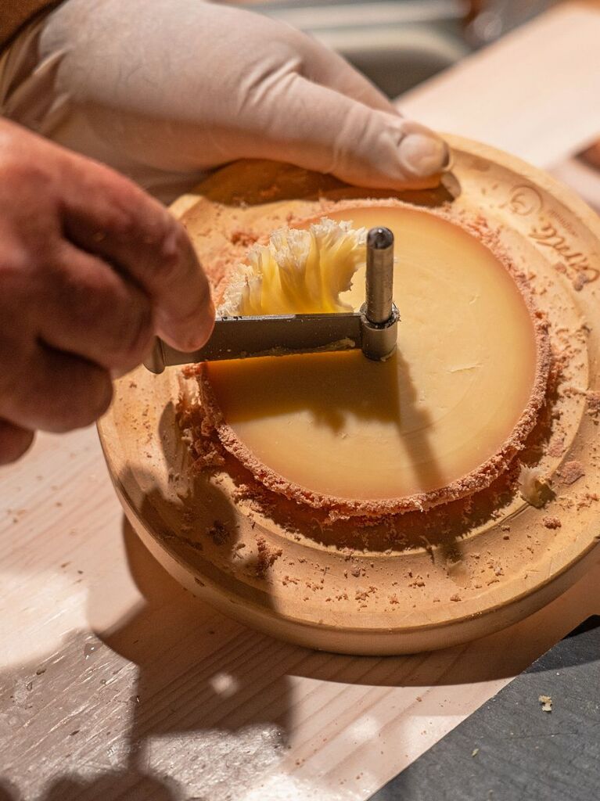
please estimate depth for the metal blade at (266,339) The distance between the lens and the metal blade at (266,339) is 13.7 inches.
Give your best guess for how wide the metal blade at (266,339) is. The breadth of the metal blade at (266,339) is about 0.5 inches.
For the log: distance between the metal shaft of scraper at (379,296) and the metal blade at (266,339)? distance from the metal shaft of scraper at (379,296) to the metal blade at (266,339) is roughly 1.5 inches
